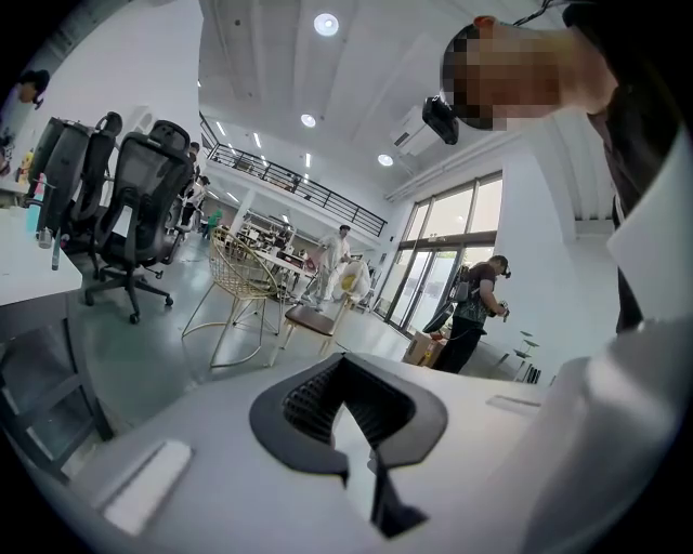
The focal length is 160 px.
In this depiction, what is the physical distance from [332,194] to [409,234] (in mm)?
3283

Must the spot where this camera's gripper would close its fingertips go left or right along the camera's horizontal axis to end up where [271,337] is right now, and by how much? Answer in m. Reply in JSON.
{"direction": "left", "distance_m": 0.636}

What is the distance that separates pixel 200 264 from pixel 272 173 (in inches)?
182.06

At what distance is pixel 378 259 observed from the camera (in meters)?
5.925

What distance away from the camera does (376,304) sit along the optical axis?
17.650 ft

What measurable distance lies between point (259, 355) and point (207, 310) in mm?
694

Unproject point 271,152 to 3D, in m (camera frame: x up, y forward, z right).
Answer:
(5.110, 5.677, -2.931)

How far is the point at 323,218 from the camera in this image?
18.767ft

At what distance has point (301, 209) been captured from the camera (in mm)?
5515

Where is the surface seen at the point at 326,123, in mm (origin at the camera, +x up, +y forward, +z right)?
(5137, 4460, -485)

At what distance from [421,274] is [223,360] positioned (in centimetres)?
431.8

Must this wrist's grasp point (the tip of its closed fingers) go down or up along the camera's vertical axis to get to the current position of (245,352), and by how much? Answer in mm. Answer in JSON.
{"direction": "down", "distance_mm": 511}

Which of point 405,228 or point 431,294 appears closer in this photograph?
point 431,294

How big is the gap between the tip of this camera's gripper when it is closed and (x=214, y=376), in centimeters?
101.1

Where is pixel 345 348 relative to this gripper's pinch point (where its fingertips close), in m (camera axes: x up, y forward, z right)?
(-0.843, 1.688, 0.054)

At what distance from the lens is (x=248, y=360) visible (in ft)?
3.022

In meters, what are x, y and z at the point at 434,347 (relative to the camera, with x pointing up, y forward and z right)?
(-0.994, 1.856, 1.235)

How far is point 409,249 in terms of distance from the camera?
493.6 centimetres

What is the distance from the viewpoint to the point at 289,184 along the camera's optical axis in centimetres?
566.9

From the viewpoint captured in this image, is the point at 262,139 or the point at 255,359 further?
the point at 262,139

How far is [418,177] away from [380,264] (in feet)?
10.437

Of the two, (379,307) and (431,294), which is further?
(379,307)

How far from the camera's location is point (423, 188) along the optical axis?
15.532ft

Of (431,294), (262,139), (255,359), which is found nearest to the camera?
(255,359)

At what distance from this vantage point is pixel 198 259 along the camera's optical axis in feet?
8.161

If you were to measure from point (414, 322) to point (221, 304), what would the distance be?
12.499 feet

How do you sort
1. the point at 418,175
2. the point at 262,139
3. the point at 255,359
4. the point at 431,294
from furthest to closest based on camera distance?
1. the point at 262,139
2. the point at 418,175
3. the point at 431,294
4. the point at 255,359
